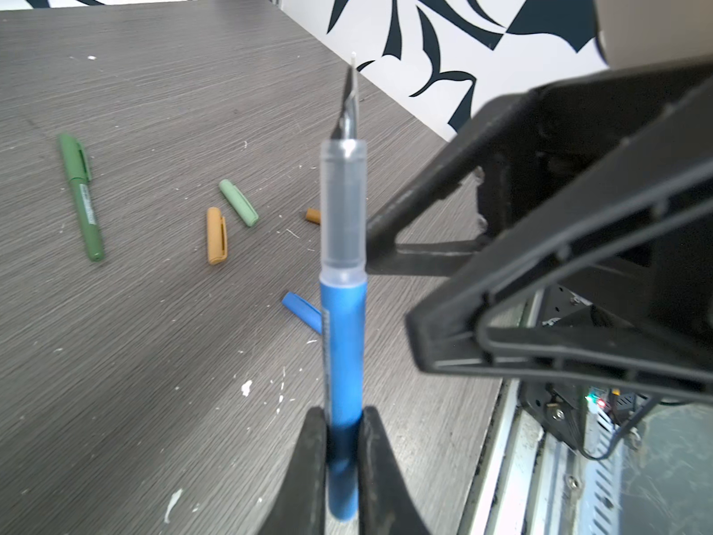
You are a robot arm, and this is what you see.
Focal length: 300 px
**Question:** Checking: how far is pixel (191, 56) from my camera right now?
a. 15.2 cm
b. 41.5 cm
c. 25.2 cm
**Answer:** b.

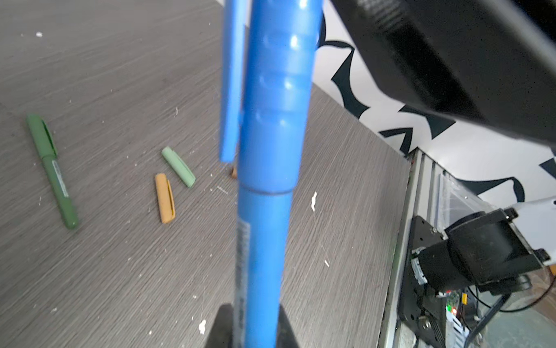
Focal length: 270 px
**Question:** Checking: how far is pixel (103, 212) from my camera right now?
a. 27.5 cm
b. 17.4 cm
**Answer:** a.

